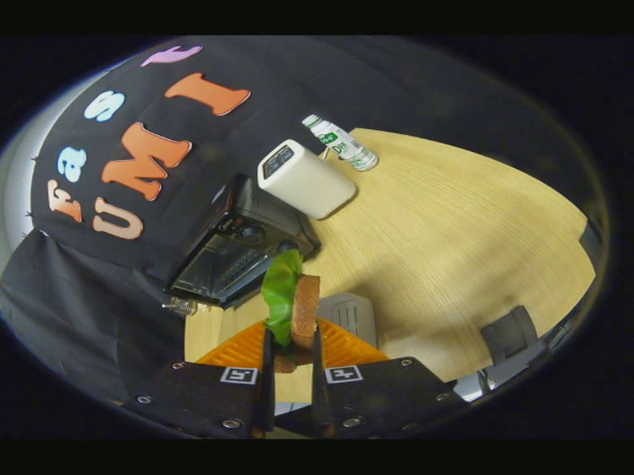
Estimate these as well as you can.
The spot at pixel <454, 205> — depth?
258 millimetres.

The wooden table near <457, 251> — depth?
229 millimetres.

The orange tray near <243, 346> — depth?
97 millimetres.

The white box-shaped appliance near <304, 178> — depth?
366 millimetres.

The sandwich near <296, 307> — depth?
121 millimetres.

The plastic bottle near <340, 142> — depth?
379 millimetres.

Can you tell me whether the spot at pixel <422, 188> or the spot at pixel <338, 200> is closer to the camera?
The spot at pixel <422, 188>.

